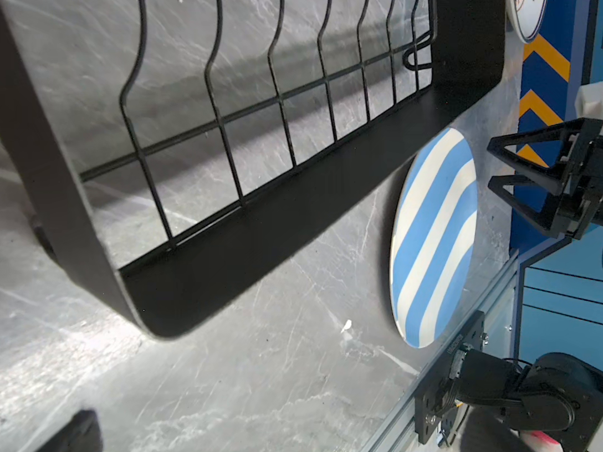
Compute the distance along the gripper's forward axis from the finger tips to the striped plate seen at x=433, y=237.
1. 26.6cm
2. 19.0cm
1

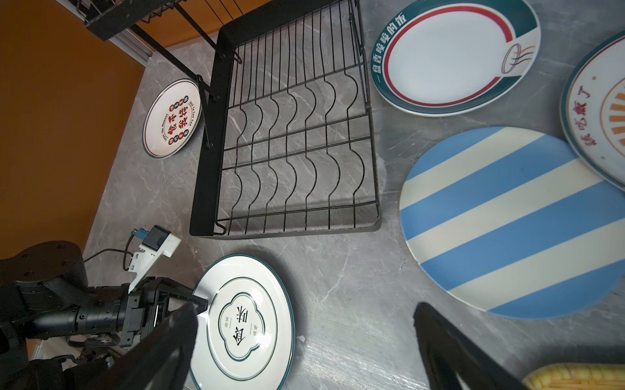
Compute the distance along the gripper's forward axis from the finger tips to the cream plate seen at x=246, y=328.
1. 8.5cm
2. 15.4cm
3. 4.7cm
2

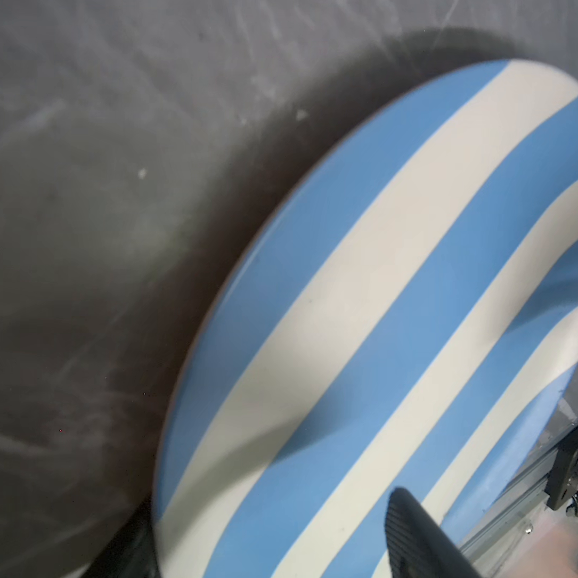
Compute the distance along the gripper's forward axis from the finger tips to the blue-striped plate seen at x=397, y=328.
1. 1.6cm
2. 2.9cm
2

